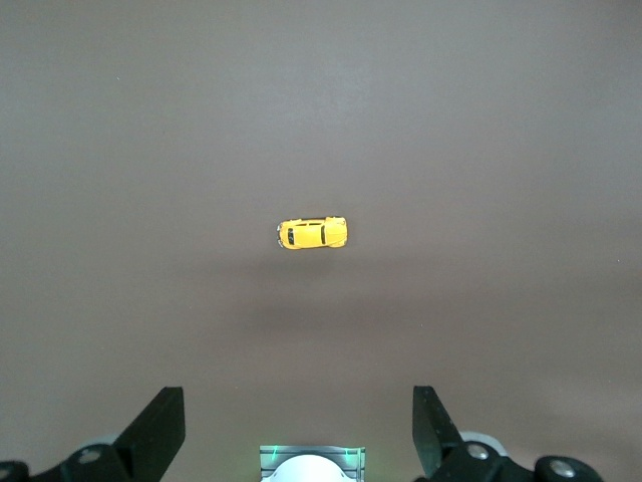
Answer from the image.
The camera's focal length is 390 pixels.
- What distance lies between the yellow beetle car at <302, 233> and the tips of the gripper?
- 44.0 cm.
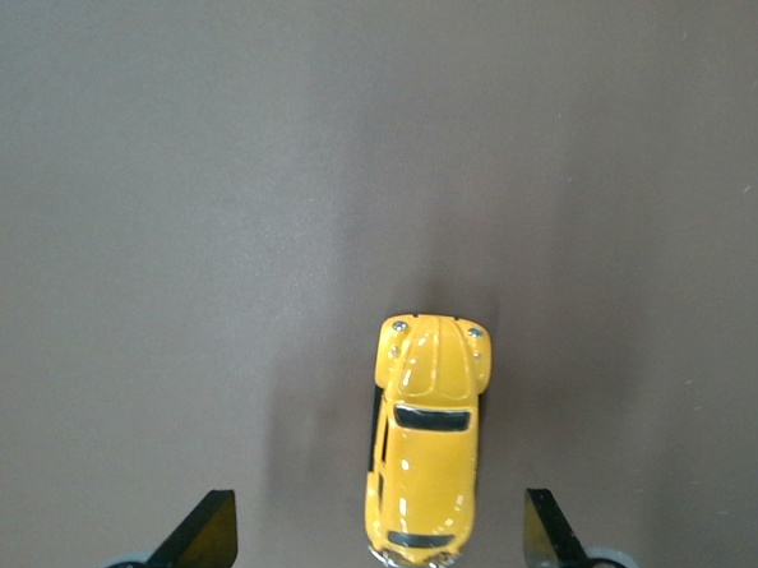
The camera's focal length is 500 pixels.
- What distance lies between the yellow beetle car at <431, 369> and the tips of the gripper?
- 5.1 cm.
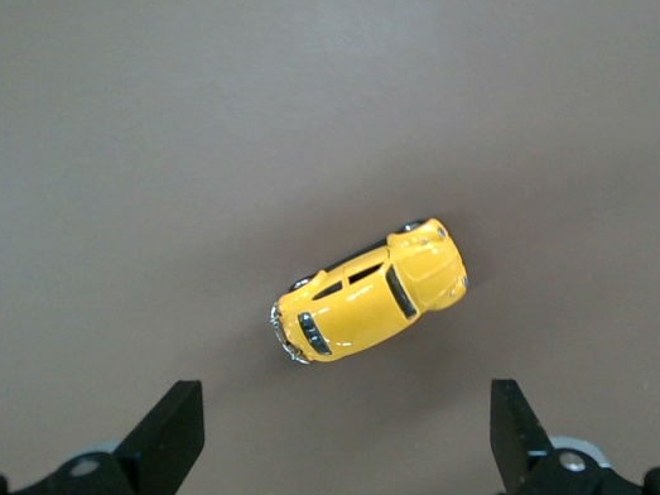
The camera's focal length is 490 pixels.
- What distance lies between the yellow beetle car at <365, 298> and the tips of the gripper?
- 8.5 cm.
